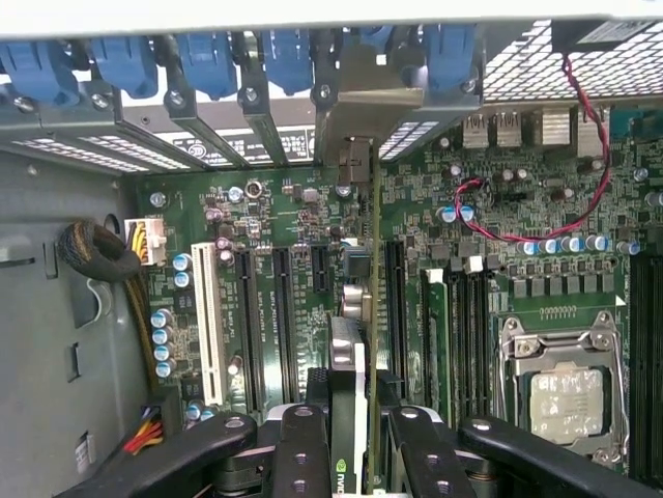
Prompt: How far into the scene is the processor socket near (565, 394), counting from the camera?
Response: 23.2 cm

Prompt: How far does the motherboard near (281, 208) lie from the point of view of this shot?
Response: 22.3 cm

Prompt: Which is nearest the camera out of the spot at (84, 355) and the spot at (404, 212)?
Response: the spot at (84, 355)

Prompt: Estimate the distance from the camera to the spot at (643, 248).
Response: 23.2 cm

